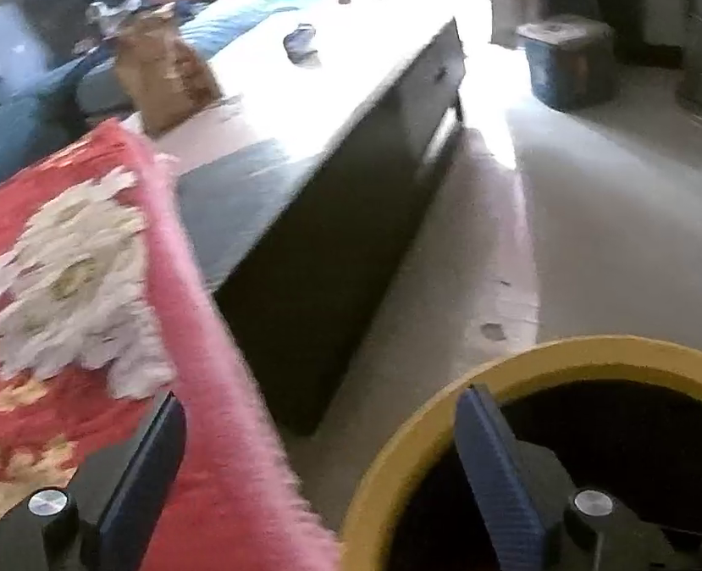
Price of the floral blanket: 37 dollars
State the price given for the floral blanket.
37 dollars

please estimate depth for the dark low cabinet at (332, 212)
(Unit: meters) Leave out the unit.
0.81

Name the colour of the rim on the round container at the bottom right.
Yellow-orange

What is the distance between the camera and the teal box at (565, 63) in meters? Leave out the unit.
1.42

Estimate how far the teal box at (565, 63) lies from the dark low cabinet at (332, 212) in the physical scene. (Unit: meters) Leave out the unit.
1.09

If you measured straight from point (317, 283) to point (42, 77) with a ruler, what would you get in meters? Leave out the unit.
2.39

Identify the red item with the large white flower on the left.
It is a red, fuzzy cloth or blanket with a floral pattern.

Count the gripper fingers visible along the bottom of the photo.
There are two gripper fingers.

